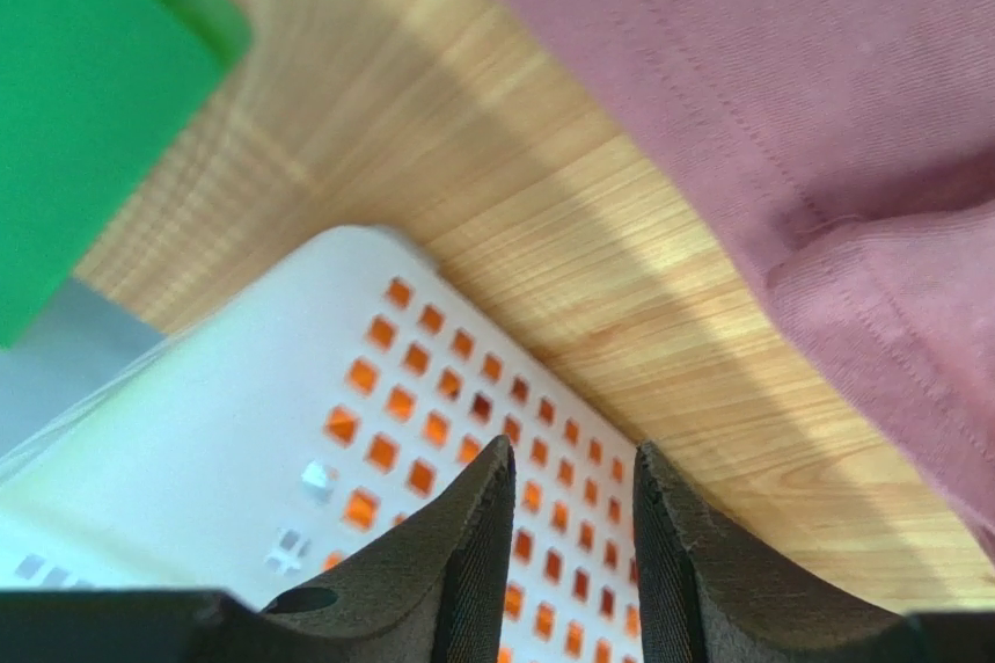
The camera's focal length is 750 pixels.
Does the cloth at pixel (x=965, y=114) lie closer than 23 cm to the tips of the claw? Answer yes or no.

yes

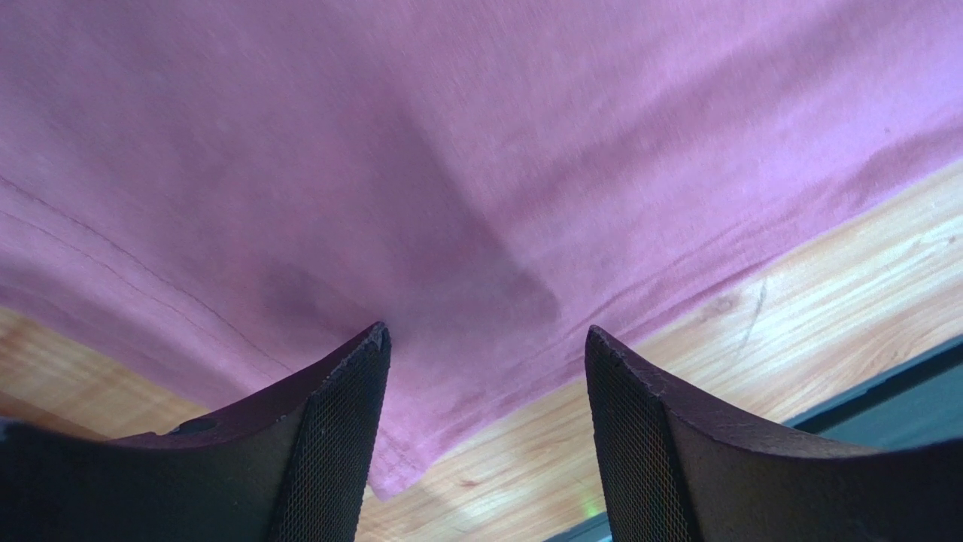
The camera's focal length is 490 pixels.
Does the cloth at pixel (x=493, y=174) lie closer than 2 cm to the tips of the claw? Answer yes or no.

no

